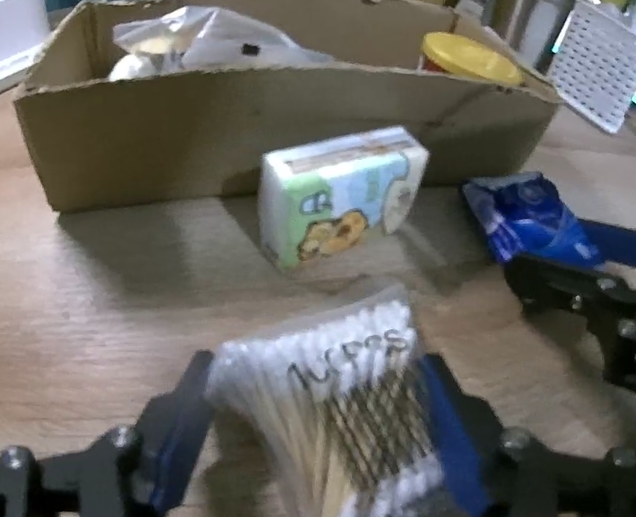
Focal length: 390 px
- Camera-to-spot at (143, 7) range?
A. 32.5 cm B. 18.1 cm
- B.
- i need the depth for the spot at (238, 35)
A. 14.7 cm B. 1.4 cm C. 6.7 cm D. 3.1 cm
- A.
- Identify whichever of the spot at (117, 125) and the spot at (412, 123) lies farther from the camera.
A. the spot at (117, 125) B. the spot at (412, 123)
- B.
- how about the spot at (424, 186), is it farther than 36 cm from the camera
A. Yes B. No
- B.
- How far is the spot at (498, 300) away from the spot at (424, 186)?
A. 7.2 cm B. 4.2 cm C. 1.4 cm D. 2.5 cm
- A.
